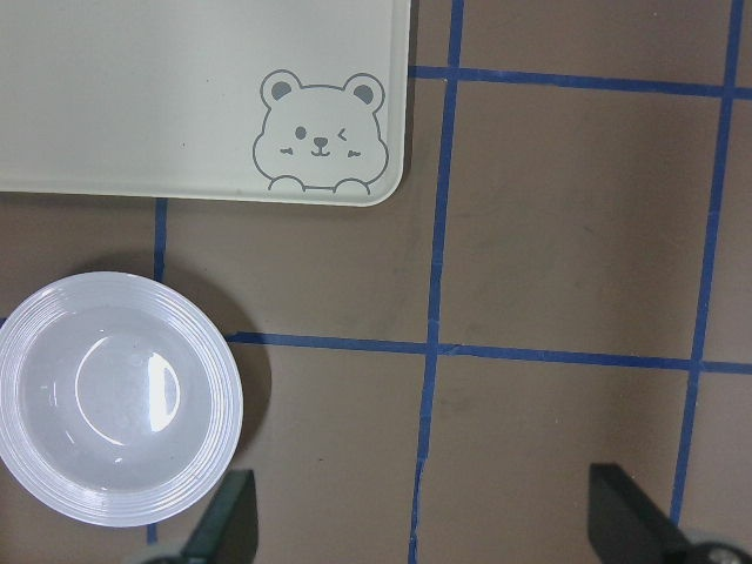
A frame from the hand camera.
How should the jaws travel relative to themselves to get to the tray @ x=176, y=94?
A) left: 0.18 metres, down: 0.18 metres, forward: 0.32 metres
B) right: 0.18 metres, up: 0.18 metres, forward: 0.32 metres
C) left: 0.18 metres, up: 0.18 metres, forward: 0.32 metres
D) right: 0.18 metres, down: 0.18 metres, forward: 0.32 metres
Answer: C
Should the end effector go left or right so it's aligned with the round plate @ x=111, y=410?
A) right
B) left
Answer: B
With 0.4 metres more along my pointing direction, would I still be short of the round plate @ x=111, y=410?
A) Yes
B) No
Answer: B
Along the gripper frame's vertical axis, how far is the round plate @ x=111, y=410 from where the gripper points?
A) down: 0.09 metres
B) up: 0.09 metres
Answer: A
